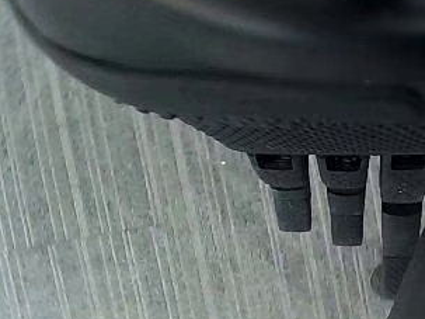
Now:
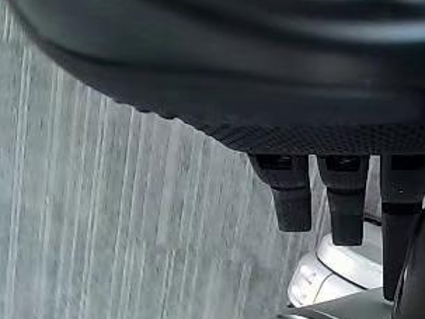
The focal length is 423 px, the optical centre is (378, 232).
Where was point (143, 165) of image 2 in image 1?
[183, 304]
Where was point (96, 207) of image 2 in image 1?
out of view
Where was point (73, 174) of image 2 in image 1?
out of view
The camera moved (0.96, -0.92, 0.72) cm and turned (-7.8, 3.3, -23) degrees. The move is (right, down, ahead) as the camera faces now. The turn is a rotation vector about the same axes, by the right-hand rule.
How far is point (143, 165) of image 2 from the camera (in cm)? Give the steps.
Same point in image 1: (183, 304)
Lens distortion: small
Corrected for the turn = (183, 304) rotated by (7.8, -3.3, 23) degrees = (152, 160)
Parallax in x = 152 - 143 = 9 px, too small to triangulate
Depth by eye ≈ 61.8 cm
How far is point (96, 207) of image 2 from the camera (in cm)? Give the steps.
Same point in image 1: out of view, so can't triangulate
Depth by eye ≈ 62.9 cm
